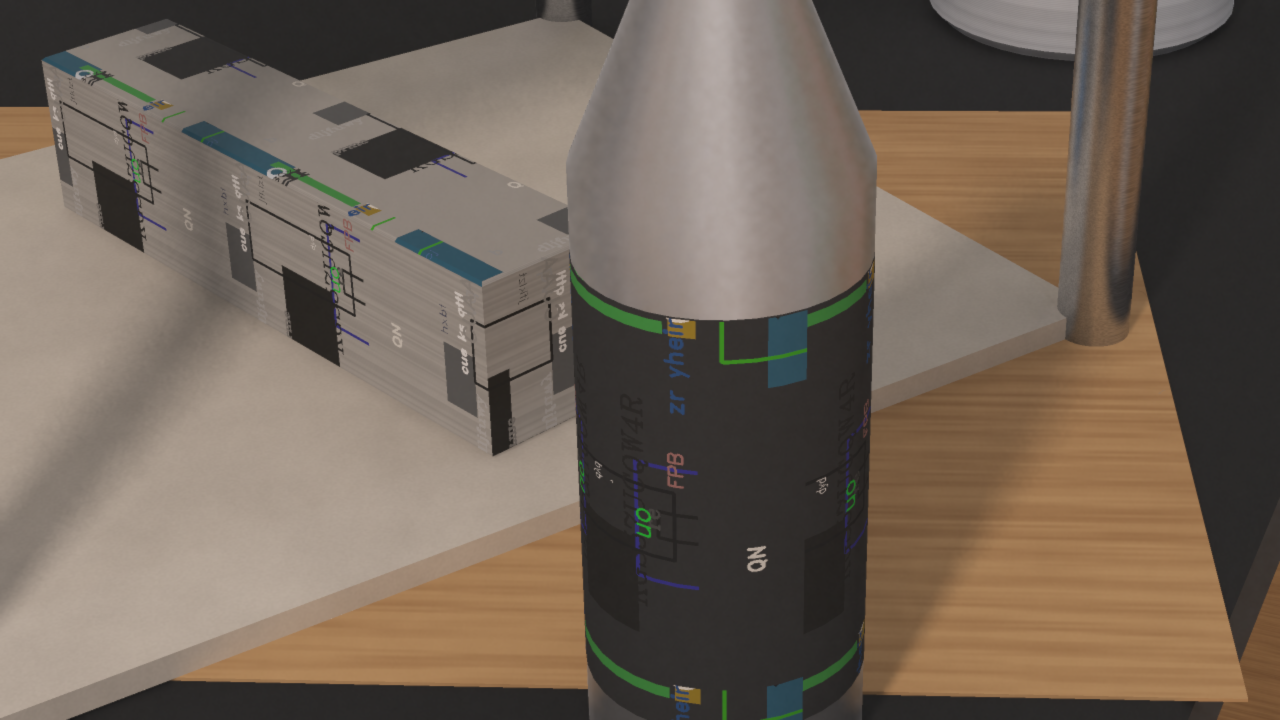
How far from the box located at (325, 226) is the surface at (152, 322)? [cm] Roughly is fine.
7 centimeters.
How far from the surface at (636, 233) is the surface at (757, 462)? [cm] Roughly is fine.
5 centimeters.
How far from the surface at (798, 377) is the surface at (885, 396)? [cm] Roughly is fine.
16 centimeters.
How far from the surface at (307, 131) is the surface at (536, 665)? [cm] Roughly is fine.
17 centimeters.
